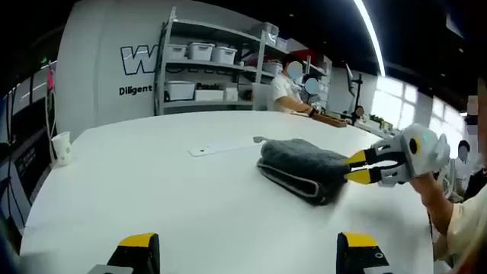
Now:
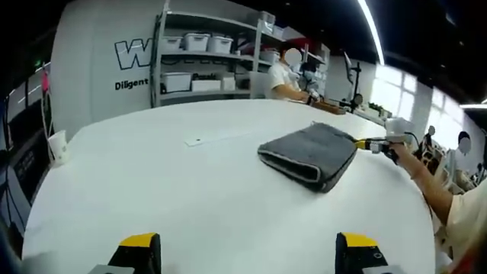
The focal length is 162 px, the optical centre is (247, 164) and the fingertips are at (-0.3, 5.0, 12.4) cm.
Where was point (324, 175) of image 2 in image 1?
[322, 190]
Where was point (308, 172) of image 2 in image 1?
[307, 186]
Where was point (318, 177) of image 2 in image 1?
[316, 192]
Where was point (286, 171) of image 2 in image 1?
[286, 185]
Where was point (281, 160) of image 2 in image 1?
[281, 174]
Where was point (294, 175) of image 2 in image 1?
[293, 189]
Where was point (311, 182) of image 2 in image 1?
[310, 196]
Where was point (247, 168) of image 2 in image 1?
[247, 180]
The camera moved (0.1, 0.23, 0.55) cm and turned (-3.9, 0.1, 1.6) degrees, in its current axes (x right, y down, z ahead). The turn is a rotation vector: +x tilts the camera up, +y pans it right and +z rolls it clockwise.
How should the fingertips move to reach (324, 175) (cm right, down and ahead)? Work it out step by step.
Same point in image 1: (322, 190)
Lens distortion: small
Corrected for the turn = (322, 190) rotated by (3.9, -0.1, -1.6) degrees = (322, 177)
Parallax in x = 322 - 324 = -2 px, too small to triangulate
Depth ≈ 24.6 cm
Right of the camera ≈ 12.8 cm
Down from the camera ≈ 1.8 cm
From the fingertips = (right, down, depth) - fingertips = (12.8, 1.8, 24.6) - (-0.3, 5.0, 12.4) = (13.1, -3.2, 12.2) cm
Between the fingers? no
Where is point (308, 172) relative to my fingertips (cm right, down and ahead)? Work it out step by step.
Same point in image 1: (307, 186)
Lens distortion: small
Corrected for the turn = (307, 186) rotated by (3.9, -0.1, -1.6) degrees = (307, 173)
Parallax in x = 307 - 308 = -1 px, too small to triangulate
Depth ≈ 26.3 cm
Right of the camera ≈ 10.5 cm
Down from the camera ≈ 1.3 cm
From the fingertips = (right, down, depth) - fingertips = (10.5, 1.3, 26.3) - (-0.3, 5.0, 12.4) = (10.8, -3.7, 13.9) cm
Between the fingers? no
